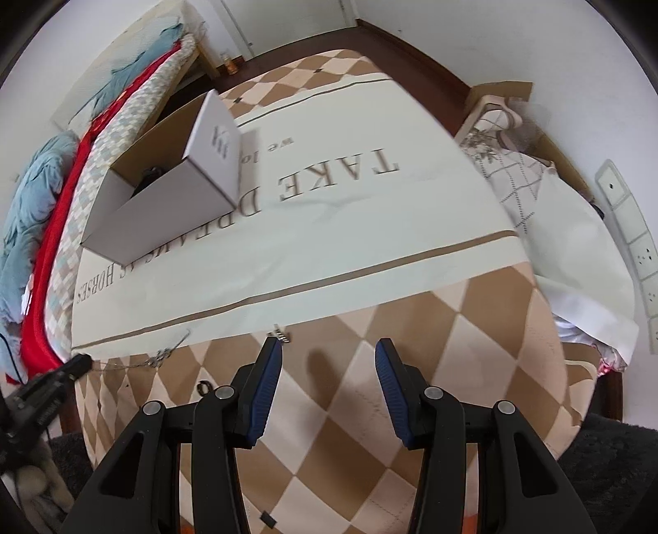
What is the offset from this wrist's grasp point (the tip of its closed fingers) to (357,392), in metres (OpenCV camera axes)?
(0.017, 0.030, 0.009)

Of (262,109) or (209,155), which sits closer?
(209,155)

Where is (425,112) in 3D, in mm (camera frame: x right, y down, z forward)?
(95, -162, 194)

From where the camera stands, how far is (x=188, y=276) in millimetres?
197

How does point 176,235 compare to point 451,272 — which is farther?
point 176,235

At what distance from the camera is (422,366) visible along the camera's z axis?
13.3 centimetres

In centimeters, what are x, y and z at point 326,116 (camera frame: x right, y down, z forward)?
(-0.1, -16.6, 21.9)

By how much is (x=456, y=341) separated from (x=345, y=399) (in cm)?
7.4

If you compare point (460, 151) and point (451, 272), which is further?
point (460, 151)

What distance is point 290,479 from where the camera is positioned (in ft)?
0.419

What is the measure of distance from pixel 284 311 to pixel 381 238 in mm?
80

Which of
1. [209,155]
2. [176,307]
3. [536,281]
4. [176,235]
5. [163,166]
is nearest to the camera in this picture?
[536,281]

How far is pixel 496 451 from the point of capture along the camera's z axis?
48 mm

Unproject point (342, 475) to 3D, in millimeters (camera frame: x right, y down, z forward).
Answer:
(9, 121, 122)

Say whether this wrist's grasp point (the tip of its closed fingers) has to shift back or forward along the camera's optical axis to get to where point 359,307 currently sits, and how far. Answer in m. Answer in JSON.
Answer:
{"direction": "forward", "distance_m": 0.025}

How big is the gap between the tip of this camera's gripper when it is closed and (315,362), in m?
0.027

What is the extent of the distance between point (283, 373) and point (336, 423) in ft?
0.151

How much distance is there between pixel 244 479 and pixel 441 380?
0.499ft

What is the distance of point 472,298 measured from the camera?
5.40 inches

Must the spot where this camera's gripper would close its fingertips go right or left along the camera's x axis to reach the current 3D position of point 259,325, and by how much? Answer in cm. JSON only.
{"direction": "left", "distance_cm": 4.7}

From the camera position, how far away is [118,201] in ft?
0.755

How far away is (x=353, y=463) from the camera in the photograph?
12.4cm

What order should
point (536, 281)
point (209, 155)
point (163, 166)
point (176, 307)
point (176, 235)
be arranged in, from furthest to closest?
point (163, 166) → point (176, 235) → point (176, 307) → point (209, 155) → point (536, 281)

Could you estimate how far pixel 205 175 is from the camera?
0.529ft

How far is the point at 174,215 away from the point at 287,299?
0.424 ft

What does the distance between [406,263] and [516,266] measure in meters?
0.078

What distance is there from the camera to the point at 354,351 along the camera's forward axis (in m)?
0.146
